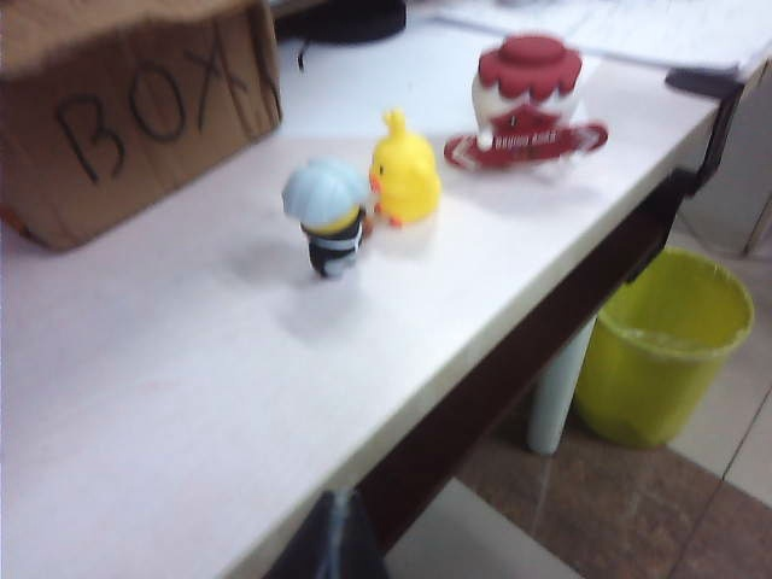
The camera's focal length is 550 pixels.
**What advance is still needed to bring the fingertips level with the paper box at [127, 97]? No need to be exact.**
25 cm.

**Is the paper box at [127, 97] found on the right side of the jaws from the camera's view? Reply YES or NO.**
NO

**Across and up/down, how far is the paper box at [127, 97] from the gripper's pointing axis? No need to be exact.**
14 cm left, then 3 cm up.

